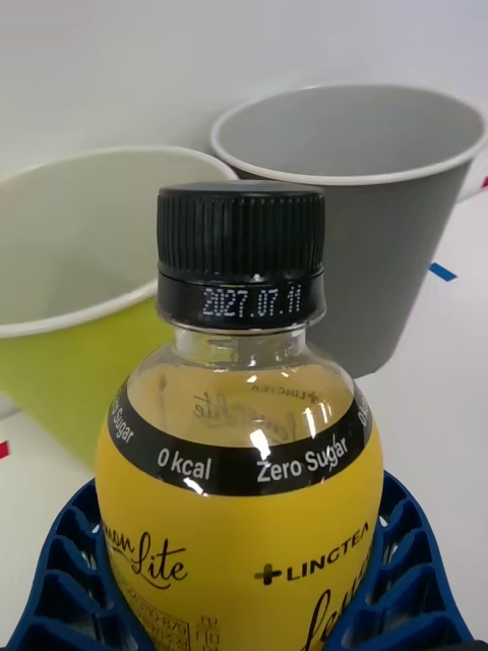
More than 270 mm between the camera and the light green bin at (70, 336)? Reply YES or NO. NO
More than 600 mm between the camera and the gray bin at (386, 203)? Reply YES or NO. NO
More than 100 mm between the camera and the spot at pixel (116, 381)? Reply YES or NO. YES
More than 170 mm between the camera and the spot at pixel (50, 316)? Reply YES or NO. YES
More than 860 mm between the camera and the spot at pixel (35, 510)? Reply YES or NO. NO
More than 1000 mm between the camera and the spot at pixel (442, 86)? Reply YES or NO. NO
